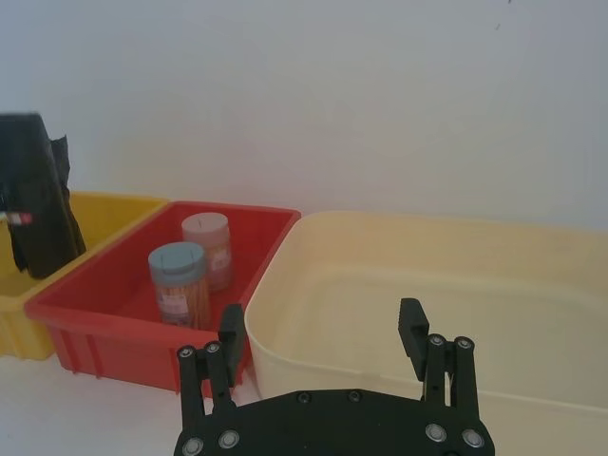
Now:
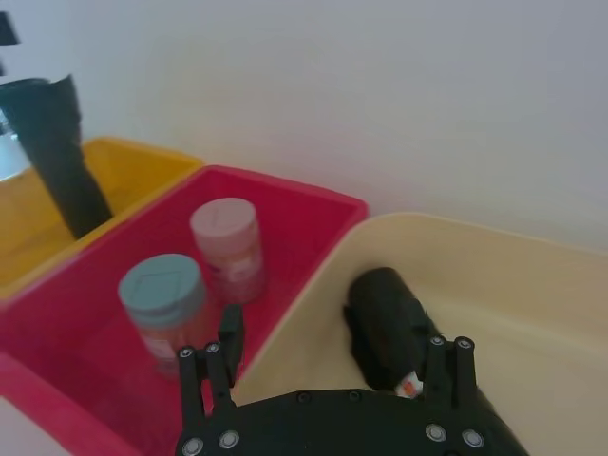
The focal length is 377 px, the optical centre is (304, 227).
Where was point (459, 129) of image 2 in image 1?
[348, 163]
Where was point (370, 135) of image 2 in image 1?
[291, 173]
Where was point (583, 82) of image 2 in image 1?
[410, 129]
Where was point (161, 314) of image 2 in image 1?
[184, 272]
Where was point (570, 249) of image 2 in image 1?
[421, 217]
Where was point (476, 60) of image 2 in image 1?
[352, 120]
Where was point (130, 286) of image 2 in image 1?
[156, 259]
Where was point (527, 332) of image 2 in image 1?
[411, 278]
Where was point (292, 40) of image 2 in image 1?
[231, 112]
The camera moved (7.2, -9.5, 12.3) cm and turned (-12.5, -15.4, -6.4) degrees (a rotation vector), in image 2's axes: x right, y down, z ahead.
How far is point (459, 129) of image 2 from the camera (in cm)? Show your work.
In image 1: (348, 163)
Lens distortion: small
Without the rotation = (348, 163) rotated by (12.5, 15.4, 6.4) degrees = (477, 77)
Shift in y = 77 - 129 = -52 px
Pixels from centre = 77 - 227 = -150 px
Depth = (focal length * move down - pixels from centre * move ahead) / shift = (377 * (-9.5) - (-150) * 12.3) / (-52) = (-3581.5 - (-1845)) / (-52) = -1736.5 / (-52) = 33.4 cm
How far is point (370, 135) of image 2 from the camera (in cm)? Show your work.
In image 1: (291, 173)
Lens distortion: small
Without the rotation = (291, 173) rotated by (12.5, 15.4, 6.4) degrees = (408, 86)
Shift in y = 86 - 135 = -49 px
Pixels from centre = 86 - 227 = -141 px
Depth = (focal length * move down - pixels from centre * move ahead) / shift = (377 * (-9.5) - (-141) * 12.3) / (-49) = (-3581.5 - (-1734.3)) / (-49) = -1847.2 / (-49) = 37.7 cm
